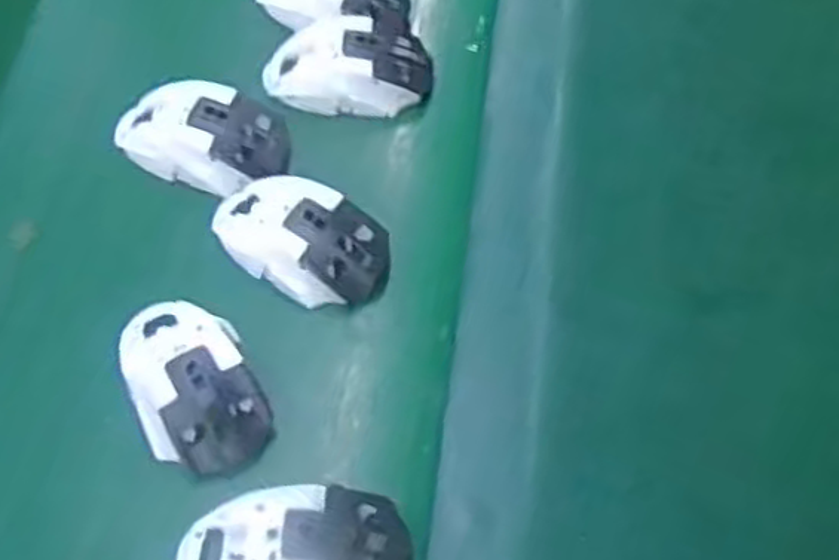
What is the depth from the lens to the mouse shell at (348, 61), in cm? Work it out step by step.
Edges: (263, 68), (434, 78)
Physical size parallel to the image plane ≈ 11.9 cm
Size in the image = √((434 - 263)² + (78 - 68)²) = 171 px
Focal length ≈ 980 px
Depth = focal length · physical size / size in the image = 980 · 11.9 / 171 = 68.2 cm
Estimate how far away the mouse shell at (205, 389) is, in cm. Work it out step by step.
Edges: (160, 302), (229, 477)
Physical size parallel to the image plane ≈ 10.7 cm
Size in the image = √((229 - 160)² + (477 - 302)²) = 188 px
Depth = focal length · physical size / size in the image = 980 · 10.7 / 188 = 55.8 cm
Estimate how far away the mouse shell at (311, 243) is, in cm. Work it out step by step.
Edges: (230, 194), (384, 288)
Physical size parallel to the image plane ≈ 11.2 cm
Size in the image = √((384 - 230)² + (288 - 194)²) = 180 px
Depth = focal length · physical size / size in the image = 980 · 11.2 / 180 = 61.0 cm
